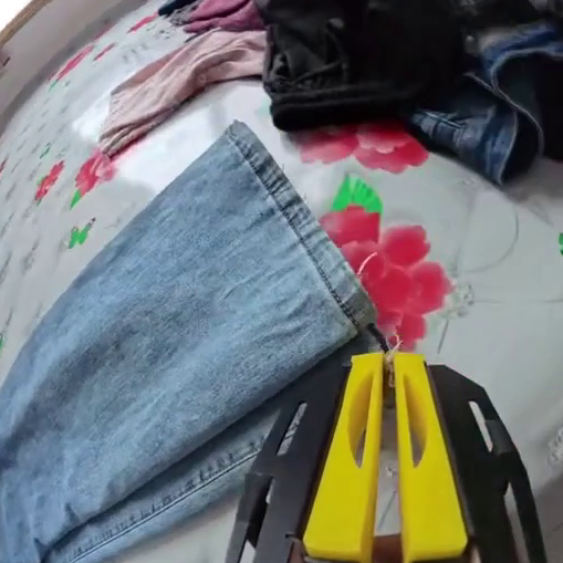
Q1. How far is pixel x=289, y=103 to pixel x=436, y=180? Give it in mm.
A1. 177

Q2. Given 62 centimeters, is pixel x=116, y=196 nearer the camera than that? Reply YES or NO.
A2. YES.

